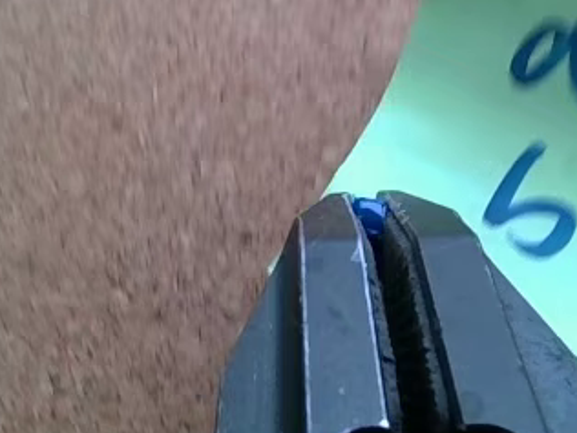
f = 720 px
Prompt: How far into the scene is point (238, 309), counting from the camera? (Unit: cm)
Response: ~10.8 cm

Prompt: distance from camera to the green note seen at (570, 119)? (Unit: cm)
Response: ~11.6 cm

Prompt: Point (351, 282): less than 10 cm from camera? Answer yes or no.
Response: yes

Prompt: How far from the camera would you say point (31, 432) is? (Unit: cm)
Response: ~10.2 cm

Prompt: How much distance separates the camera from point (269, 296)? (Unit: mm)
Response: ~80 mm

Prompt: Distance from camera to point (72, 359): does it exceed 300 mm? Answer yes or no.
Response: no

